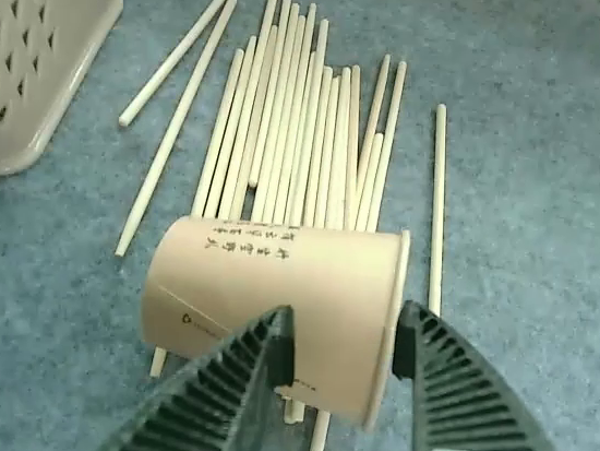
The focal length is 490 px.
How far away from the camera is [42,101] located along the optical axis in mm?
251

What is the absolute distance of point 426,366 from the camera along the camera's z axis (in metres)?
0.101

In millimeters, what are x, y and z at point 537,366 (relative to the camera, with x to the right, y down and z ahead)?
(118, 70, 241)

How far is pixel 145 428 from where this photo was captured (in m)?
0.086

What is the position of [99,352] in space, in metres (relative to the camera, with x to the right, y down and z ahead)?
(-0.085, 0.054, 0.215)

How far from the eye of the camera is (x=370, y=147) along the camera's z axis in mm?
281

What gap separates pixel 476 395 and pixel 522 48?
33.1 cm

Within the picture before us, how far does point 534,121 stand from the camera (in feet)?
1.041

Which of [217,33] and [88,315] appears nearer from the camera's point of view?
[88,315]

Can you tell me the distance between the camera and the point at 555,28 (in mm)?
368

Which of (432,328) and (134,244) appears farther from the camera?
(134,244)

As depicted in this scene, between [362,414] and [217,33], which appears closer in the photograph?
[362,414]

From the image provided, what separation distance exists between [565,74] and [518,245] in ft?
0.509

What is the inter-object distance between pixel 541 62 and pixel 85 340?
1.113 feet

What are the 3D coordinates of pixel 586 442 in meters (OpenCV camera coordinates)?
(0.136, 0.103, 0.228)

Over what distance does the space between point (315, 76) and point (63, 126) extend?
0.466 ft

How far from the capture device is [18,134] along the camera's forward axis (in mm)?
239

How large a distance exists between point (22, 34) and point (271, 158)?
0.404 ft

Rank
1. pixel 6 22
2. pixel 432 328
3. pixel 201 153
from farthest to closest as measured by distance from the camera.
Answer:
pixel 201 153 → pixel 6 22 → pixel 432 328

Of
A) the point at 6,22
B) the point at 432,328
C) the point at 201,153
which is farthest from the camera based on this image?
the point at 201,153

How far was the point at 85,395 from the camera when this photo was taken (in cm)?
20.6

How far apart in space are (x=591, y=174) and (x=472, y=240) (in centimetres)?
10.5

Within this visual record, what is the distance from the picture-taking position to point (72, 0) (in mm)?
256
